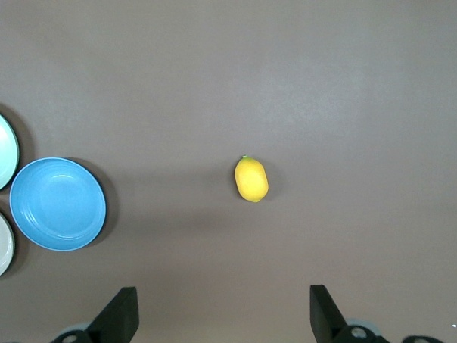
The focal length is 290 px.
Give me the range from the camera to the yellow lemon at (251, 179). 21.5 in
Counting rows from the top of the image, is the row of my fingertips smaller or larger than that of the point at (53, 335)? smaller
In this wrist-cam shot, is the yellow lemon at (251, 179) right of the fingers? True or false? true
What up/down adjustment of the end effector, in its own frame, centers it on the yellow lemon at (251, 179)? up: 0.8 in
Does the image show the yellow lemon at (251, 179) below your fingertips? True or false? false
